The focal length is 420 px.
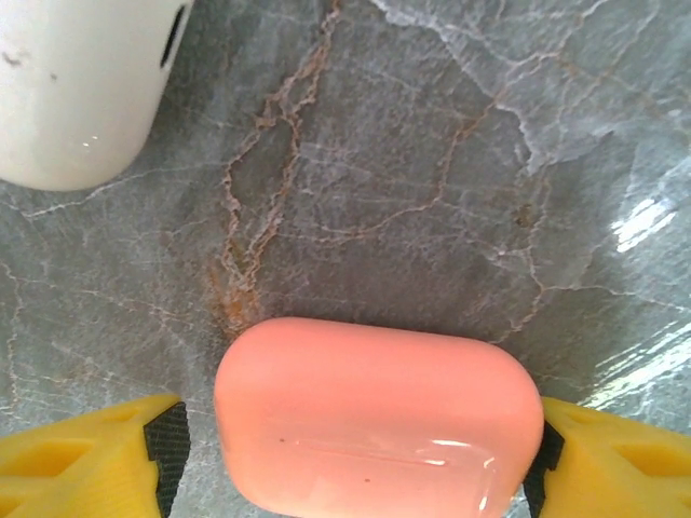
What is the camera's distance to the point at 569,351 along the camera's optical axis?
0.083 metres

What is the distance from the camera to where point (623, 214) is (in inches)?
2.72

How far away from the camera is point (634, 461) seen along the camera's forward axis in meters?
0.070

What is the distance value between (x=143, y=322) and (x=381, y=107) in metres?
0.067

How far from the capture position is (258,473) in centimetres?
8.1

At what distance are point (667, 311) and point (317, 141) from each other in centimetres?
7.0

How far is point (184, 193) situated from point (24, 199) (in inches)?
1.26

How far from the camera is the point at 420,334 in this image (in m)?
0.078

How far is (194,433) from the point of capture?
106mm

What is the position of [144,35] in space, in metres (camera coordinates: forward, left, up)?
(0.050, 0.025, 0.026)

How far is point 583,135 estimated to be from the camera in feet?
0.210

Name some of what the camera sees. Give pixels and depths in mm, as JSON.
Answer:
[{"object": "salmon pink charging case", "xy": [378, 416], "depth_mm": 70}, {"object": "white charging case", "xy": [76, 86], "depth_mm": 50}]

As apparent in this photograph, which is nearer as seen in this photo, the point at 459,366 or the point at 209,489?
the point at 459,366

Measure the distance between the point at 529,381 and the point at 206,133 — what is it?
0.070m

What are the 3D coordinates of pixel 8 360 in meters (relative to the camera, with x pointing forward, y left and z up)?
(0.100, 0.082, -0.025)

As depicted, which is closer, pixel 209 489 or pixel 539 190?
pixel 539 190

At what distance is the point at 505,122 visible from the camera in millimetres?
64
